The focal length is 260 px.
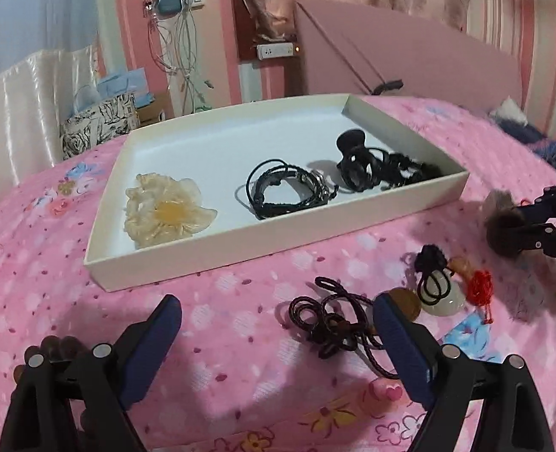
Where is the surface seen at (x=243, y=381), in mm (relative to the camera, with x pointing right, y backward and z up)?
(-18, -118, -80)

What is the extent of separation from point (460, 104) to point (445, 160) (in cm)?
144.9

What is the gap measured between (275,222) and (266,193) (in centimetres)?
7.6

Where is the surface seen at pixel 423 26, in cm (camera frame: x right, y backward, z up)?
(74.1, -88.5, 100.8)

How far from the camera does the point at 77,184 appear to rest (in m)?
0.265

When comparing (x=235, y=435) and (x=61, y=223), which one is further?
(x=61, y=223)

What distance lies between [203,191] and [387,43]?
1.167 metres

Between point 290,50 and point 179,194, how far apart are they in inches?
38.62

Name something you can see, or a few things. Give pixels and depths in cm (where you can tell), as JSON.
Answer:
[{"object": "patterned bag", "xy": [99, 120], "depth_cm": 53.1}, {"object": "cream tray", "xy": [275, 246], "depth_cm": 17.8}, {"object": "pink board", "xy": [412, 58], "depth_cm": 95.5}, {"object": "dark braided cord necklace", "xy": [331, 322]}, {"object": "red-tasselled amber charm", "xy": [480, 286], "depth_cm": 13.6}, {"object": "black cord bracelet", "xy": [289, 188]}]

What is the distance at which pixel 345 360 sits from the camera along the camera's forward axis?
0.124 meters

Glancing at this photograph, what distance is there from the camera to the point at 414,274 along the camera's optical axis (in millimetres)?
162

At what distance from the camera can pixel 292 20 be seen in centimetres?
83.5

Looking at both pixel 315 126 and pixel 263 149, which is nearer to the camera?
pixel 263 149

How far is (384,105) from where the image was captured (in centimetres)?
40.7

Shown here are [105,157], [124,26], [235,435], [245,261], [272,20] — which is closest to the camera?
[235,435]

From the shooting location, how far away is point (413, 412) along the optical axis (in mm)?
95

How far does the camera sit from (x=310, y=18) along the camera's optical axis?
0.776 m

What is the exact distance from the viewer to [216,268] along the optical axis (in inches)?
6.88
